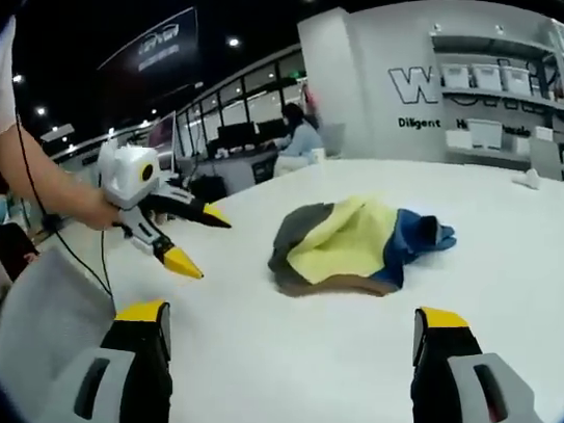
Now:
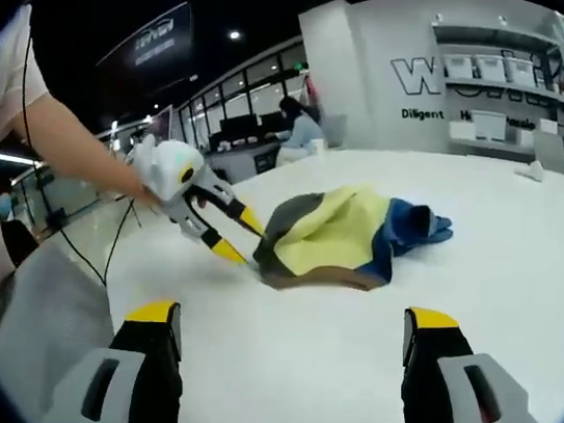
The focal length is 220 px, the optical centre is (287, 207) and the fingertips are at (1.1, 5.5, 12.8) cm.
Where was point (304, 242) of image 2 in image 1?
[316, 251]
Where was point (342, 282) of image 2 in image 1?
[356, 289]
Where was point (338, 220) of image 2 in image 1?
[348, 230]
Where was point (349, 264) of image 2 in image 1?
[363, 272]
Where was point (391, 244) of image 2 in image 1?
[402, 253]
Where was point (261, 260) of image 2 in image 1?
[276, 269]
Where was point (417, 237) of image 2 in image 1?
[425, 245]
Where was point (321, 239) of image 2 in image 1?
[333, 248]
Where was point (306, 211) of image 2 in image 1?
[318, 221]
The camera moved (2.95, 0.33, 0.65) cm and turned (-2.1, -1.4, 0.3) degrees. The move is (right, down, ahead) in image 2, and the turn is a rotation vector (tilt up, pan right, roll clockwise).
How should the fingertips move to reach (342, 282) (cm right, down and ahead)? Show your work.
Match in image 1: (356, 289)
Lens distortion: too large to triangulate
Depth ≈ 26.2 cm
Right of the camera ≈ 6.9 cm
Down from the camera ≈ 9.6 cm
Offset = (right, down, depth) - fingertips = (6.9, 9.6, 26.2) - (1.1, 5.5, 12.8) = (5.8, 4.1, 13.4) cm
Between the fingers? no
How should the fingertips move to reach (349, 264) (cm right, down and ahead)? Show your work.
Match in image 1: (363, 272)
Lens distortion: too large to triangulate
Depth ≈ 28.4 cm
Right of the camera ≈ 8.4 cm
Down from the camera ≈ 7.7 cm
Offset = (right, down, depth) - fingertips = (8.4, 7.7, 28.4) - (1.1, 5.5, 12.8) = (7.3, 2.2, 15.6) cm
Between the fingers? no
